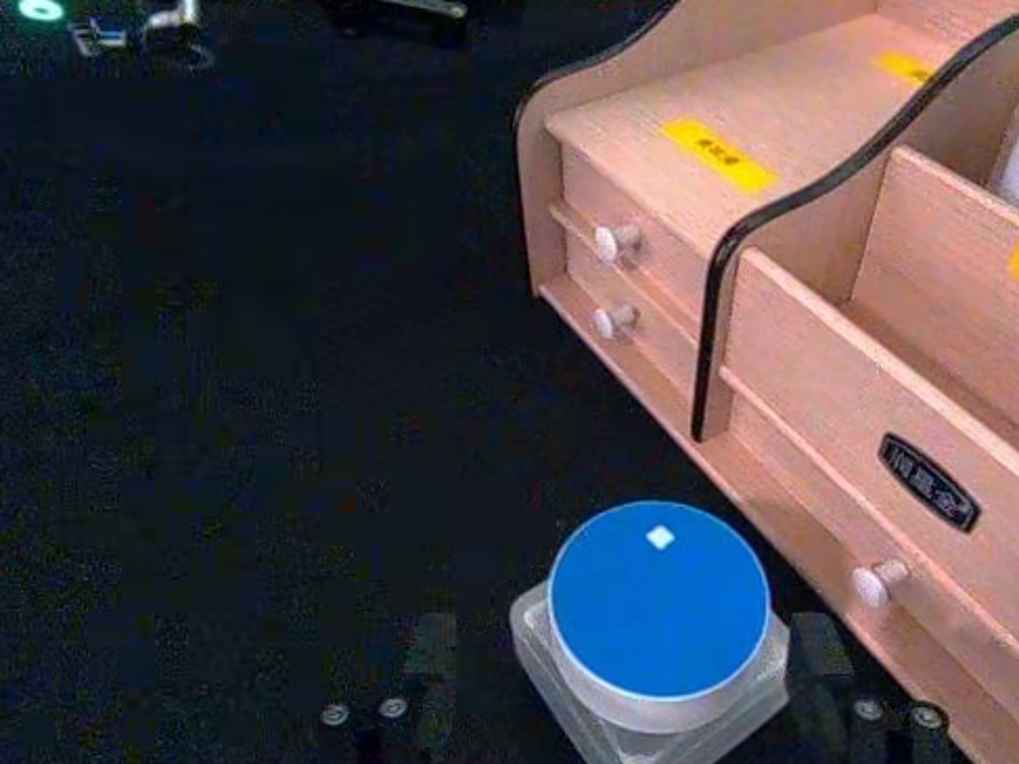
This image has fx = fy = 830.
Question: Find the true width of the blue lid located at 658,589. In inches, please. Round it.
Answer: 2 inches

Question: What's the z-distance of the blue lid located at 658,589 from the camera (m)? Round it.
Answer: 0.20 metres

